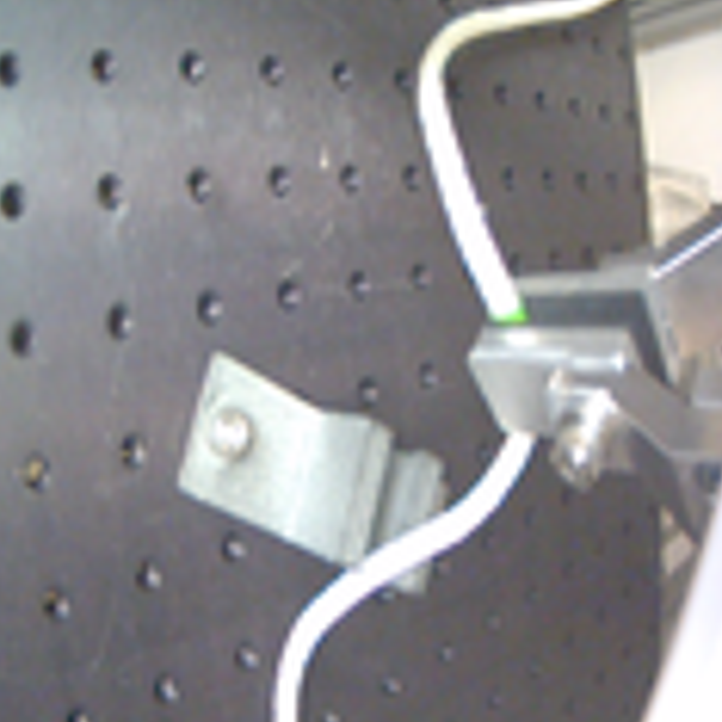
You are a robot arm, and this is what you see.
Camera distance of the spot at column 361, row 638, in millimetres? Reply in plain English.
It's roughly 197 millimetres from the lens.
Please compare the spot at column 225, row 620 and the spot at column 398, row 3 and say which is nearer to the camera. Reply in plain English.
the spot at column 225, row 620
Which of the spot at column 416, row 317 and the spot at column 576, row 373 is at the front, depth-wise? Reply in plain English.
Should be the spot at column 576, row 373.
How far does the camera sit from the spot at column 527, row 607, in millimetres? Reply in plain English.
It's 246 millimetres away.
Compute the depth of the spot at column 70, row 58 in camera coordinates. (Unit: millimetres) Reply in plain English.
143 millimetres.
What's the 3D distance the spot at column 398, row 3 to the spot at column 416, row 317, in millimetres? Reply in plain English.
approx 80 millimetres
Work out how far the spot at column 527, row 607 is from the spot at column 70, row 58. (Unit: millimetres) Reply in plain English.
Around 215 millimetres.
